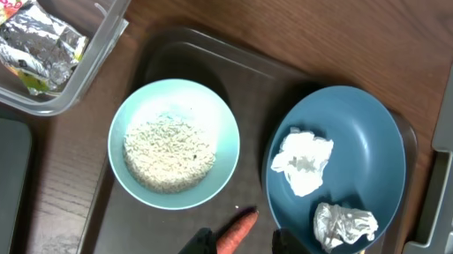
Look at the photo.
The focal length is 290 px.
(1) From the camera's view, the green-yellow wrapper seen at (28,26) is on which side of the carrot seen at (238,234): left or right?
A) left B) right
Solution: A
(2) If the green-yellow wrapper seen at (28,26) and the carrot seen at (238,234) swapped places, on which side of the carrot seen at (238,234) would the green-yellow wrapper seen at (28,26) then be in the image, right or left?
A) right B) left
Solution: A
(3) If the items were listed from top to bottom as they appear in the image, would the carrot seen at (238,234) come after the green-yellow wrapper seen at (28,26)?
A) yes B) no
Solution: A
